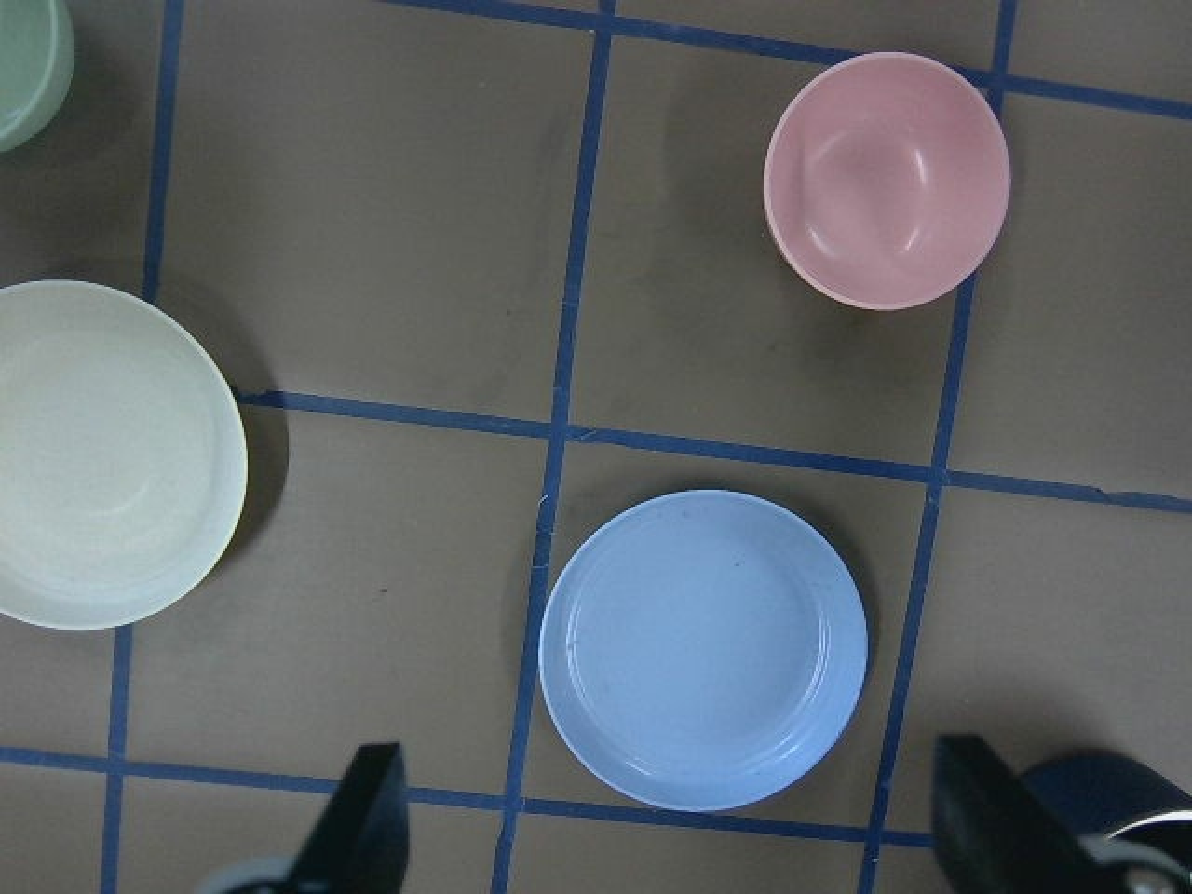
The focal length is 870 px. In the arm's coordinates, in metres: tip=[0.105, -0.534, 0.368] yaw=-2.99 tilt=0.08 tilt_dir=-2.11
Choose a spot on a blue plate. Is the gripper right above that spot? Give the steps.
Blue plate: pixel (704, 650)
Where the gripper would land: (590, 513)
Offset right in the image ~ 0.070 m
Offset up in the image ~ -0.088 m
Image right, in the arm's axes = (cos(yaw), sin(yaw)) = (cos(-2.99), sin(-2.99)) = (-0.989, -0.151)
Image up, in the arm's axes = (-sin(yaw), cos(yaw)) = (0.151, -0.989)
Move = offset right * image right + offset up * image up = 0.070 * (-0.989, -0.151) + (-0.088) * (0.151, -0.989) = (-0.083, 0.076) m
Target = tip + move = (0.105, -0.534) + (-0.083, 0.076) = (0.022, -0.458) m
Length of the move = sqrt((-0.083)**2 + 0.076**2) = 0.113 m
Lined up (within 0.02 m)? 0.113 >= 0.02, so no
